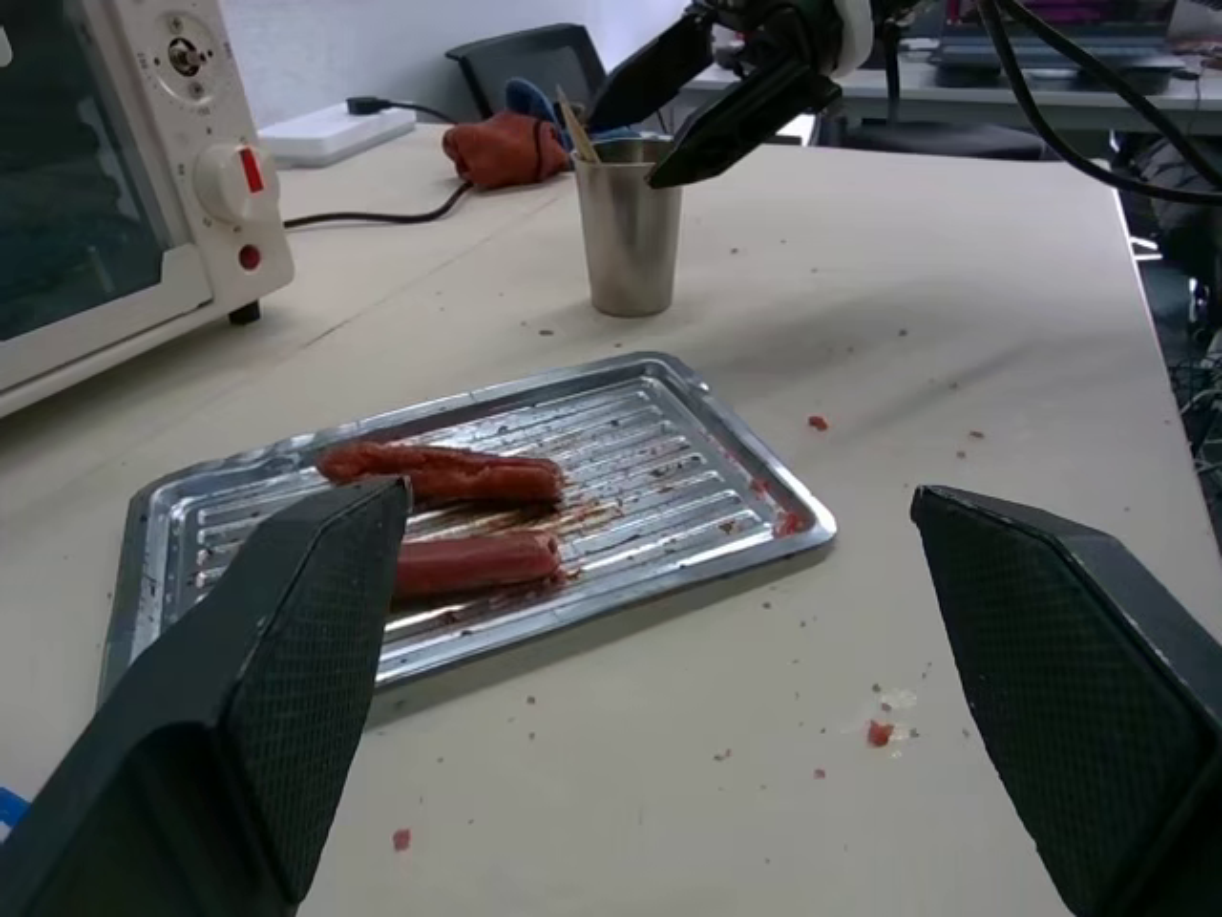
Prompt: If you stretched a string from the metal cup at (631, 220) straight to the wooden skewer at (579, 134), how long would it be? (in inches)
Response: roughly 2.0 in

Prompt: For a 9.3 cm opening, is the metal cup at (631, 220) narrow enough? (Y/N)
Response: Y

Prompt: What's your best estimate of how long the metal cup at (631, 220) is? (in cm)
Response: roughly 9.7 cm

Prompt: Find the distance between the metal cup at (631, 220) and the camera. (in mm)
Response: roughly 402 mm

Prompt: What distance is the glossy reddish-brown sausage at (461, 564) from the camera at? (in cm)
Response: roughly 23.8 cm

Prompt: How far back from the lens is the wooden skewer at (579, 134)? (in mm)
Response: roughly 390 mm

